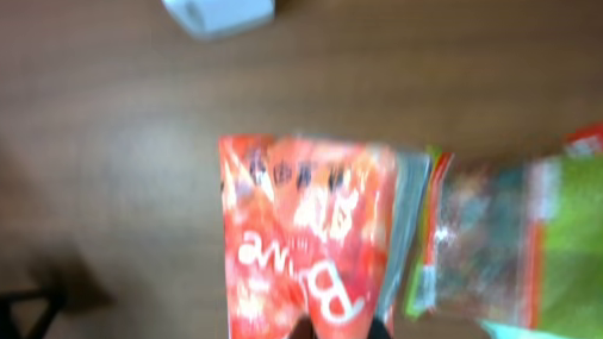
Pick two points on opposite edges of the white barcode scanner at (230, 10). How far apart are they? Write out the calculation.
Actual span ≈ 9.1 cm
Opposite edges: (168, 10), (273, 10)
Apparent span = 273 - 168 = 105 px
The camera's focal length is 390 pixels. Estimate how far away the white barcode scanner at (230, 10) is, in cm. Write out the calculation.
Distance from the camera = focal length · actual span / apparent span = 390 · 9.1 / 105 = 33.8 cm
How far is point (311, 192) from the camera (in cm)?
8.8
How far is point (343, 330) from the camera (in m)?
0.08
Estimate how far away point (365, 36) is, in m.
0.35
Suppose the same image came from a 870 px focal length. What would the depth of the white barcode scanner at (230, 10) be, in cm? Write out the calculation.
Distance from the camera = focal length · actual span / apparent span = 870 · 9.1 / 105 = 75.4 cm
